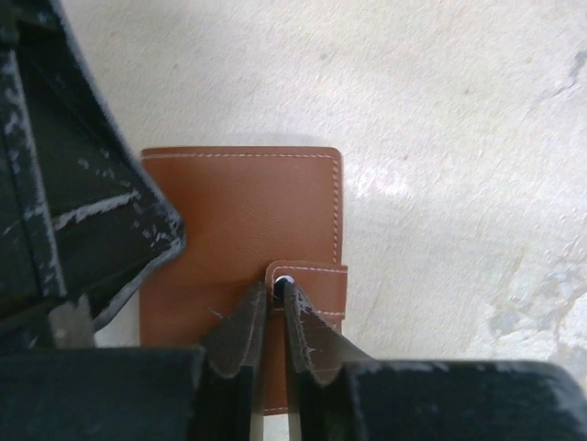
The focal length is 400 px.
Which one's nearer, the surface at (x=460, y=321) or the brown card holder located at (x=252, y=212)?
brown card holder located at (x=252, y=212)
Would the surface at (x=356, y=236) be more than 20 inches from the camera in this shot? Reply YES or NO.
NO.
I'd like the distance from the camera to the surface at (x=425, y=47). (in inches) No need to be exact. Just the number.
7
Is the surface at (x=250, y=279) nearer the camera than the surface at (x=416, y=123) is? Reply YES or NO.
YES.
